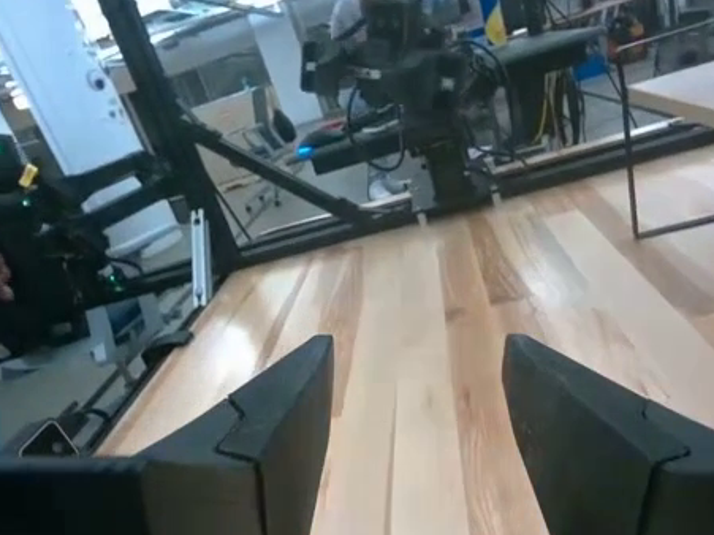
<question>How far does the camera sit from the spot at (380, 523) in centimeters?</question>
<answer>29.1</answer>
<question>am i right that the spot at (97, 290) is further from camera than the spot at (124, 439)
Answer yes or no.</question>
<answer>yes</answer>
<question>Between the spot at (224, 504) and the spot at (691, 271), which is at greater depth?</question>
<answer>spot at (691, 271)</answer>
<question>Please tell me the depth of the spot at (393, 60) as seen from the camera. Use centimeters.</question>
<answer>54.8</answer>
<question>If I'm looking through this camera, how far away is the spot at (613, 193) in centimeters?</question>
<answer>61.9</answer>
